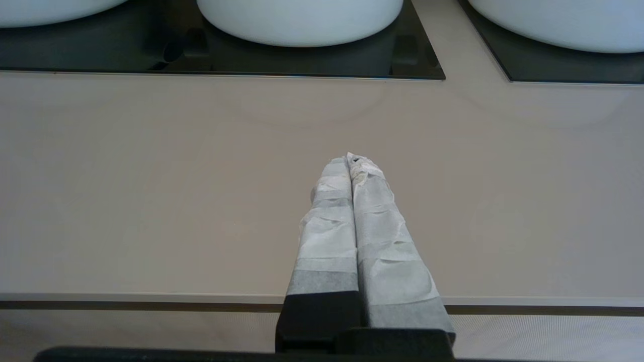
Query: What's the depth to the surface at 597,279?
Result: Estimated at 24.0 cm.
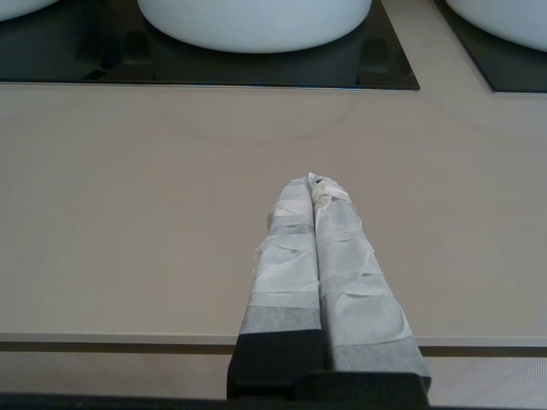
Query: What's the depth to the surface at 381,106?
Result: Estimated at 37.0 cm.
